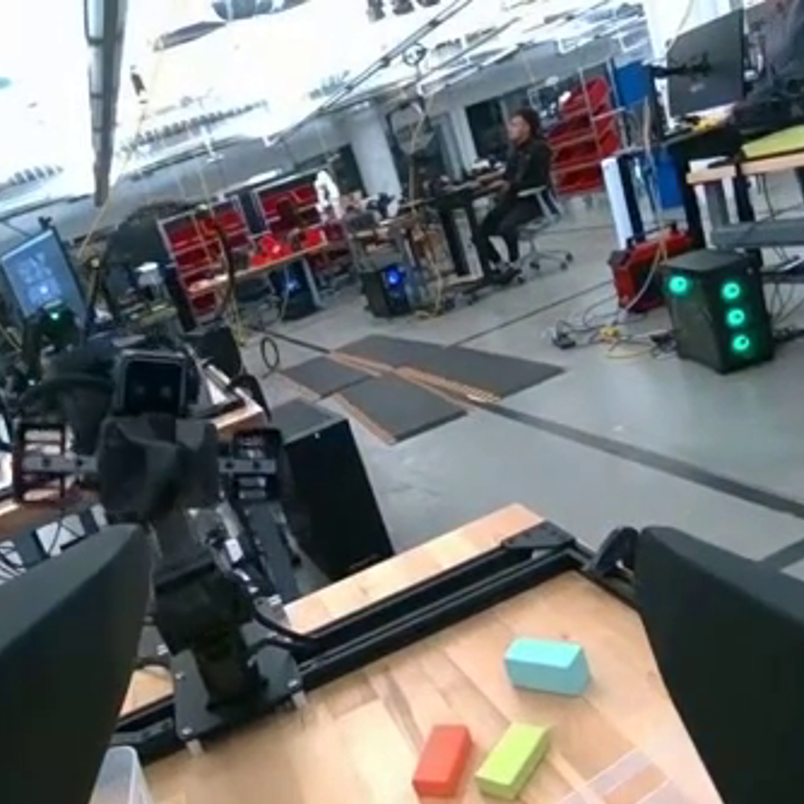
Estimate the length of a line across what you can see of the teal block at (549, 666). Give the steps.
Physical span ≈ 6.8 cm
Endpoints: (505, 661), (589, 671)
Span in the image = sqrt((589 - 505)^2 + (671 - 661)^2) = 85 px
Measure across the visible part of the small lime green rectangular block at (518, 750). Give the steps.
Physical span ≈ 6.4 cm
Endpoints: (489, 795), (535, 725)
Span in the image = sqrt((535 - 489)^2 + (795 - 725)^2) = 84 px
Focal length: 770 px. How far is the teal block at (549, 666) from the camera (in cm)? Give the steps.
Depth = focal length * physical span / span in the image = 770 * 6.8 / 85 = 61.6 cm
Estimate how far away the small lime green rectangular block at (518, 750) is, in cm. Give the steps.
Depth = focal length * physical span / span in the image = 770 * 6.4 / 84 = 58.7 cm
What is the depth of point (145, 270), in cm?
510.5
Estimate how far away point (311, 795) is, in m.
0.612
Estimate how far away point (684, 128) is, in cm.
403.0
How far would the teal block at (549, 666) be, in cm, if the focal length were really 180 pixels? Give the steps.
Depth = focal length * physical span / span in the image = 180 * 6.8 / 85 = 14.4 cm
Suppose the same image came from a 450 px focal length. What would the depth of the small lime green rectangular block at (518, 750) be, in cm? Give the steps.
Depth = focal length * physical span / span in the image = 450 * 6.4 / 84 = 34.3 cm
